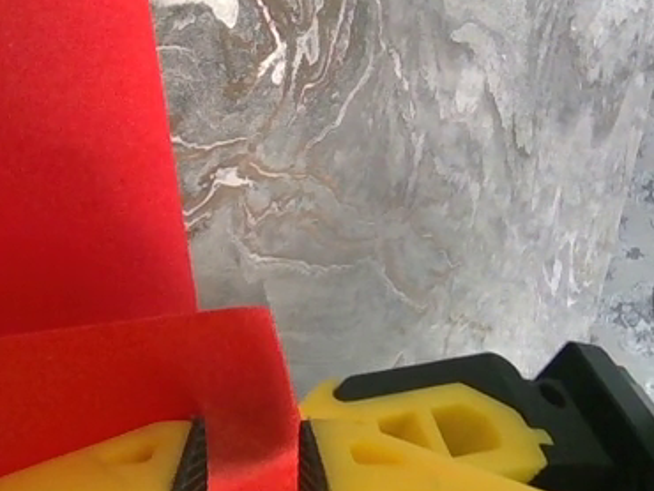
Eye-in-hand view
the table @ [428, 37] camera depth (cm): 18.2
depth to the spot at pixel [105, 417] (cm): 7.5
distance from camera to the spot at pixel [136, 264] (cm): 9.8
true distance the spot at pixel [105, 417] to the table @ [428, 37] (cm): 13.9
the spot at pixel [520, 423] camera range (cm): 13.8
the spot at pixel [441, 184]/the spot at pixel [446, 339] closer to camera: spot at pixel [441, 184]
